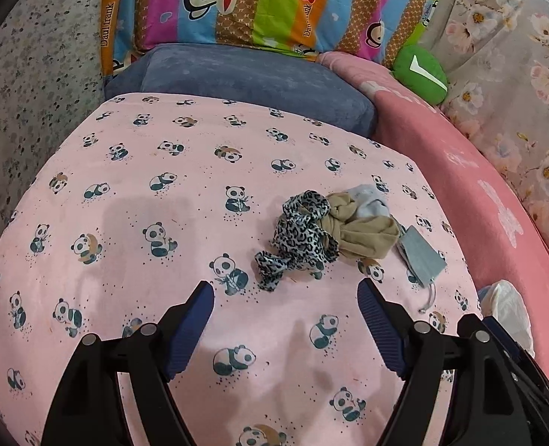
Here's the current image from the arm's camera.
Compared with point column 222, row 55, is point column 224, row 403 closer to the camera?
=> Yep.
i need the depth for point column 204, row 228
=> It's about 20.7 cm away.
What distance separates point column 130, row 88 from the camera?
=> Around 54.4 cm.
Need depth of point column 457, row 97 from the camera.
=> Roughly 79.8 cm.
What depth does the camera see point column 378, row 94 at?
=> The camera is 63.8 cm from point column 378, row 94.
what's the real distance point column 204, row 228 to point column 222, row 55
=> The distance is about 62.9 cm.
